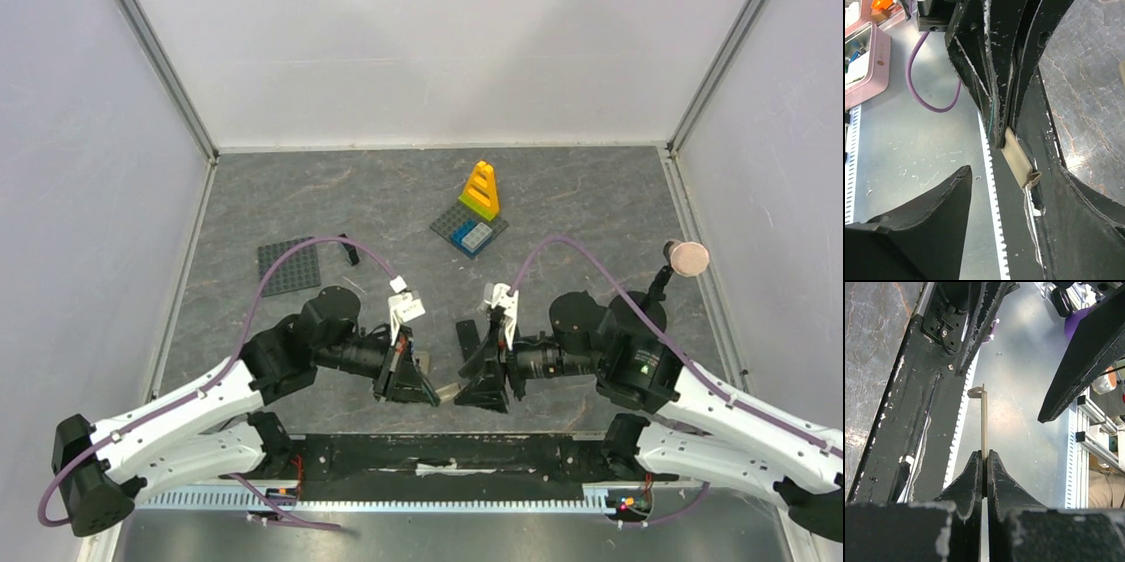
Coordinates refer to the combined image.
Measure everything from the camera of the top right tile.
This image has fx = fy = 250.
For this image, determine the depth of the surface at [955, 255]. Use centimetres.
~10.6 centimetres.
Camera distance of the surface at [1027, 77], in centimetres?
~15.3 centimetres.
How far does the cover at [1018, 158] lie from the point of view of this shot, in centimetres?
~16.2 centimetres.
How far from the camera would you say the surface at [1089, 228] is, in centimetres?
~7.1 centimetres.
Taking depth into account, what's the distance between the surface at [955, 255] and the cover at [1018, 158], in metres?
~0.074 metres.
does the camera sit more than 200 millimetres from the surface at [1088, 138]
Yes.
